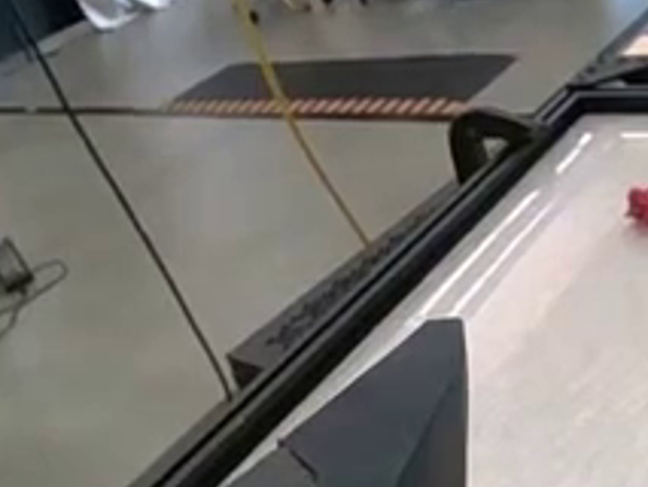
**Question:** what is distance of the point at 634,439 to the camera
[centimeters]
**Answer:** 45.2 cm.

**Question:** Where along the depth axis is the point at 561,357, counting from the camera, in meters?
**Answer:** 0.527 m.

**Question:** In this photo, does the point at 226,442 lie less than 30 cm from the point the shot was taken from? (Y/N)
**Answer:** N.

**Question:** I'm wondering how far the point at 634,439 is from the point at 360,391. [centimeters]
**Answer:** 40.2 cm.

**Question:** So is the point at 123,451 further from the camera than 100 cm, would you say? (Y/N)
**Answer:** Y.

